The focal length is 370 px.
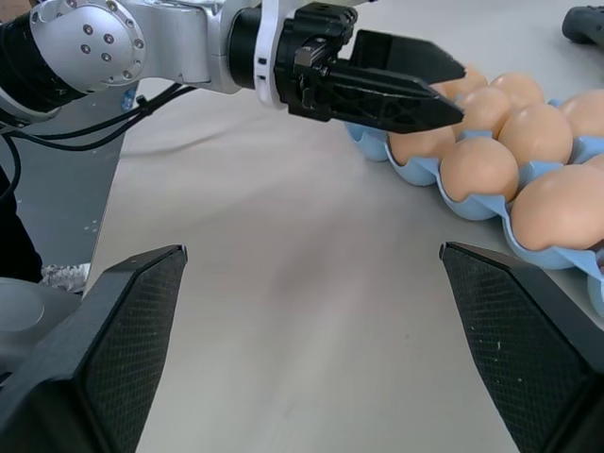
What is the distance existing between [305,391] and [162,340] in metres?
0.103

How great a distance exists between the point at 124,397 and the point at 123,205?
23.9cm

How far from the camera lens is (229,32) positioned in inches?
8.76

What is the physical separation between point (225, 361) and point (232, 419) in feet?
0.092

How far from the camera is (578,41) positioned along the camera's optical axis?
0.454 meters

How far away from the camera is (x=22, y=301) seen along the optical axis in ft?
1.158

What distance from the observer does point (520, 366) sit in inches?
2.71

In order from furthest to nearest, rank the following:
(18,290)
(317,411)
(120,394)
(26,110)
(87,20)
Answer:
1. (18,290)
2. (26,110)
3. (87,20)
4. (317,411)
5. (120,394)

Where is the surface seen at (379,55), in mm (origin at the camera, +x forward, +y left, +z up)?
(252, -57, 115)

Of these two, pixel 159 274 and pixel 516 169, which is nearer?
pixel 159 274

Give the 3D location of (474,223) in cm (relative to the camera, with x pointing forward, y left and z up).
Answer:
(23.8, -11.4, 0.1)

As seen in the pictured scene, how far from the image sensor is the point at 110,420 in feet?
0.199

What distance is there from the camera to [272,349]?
18.4cm

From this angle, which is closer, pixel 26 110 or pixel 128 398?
pixel 128 398

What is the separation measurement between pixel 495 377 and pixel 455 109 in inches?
6.00

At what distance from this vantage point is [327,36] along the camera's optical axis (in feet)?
0.662

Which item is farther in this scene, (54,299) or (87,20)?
(54,299)

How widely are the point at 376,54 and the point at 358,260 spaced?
0.463 feet

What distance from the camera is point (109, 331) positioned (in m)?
0.061

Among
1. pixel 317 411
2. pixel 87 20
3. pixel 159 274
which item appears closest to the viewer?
pixel 159 274

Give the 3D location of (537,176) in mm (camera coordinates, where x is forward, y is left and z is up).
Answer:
(212, -139, 28)

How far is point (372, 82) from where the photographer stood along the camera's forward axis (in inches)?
7.41

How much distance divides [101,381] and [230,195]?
22.6 centimetres
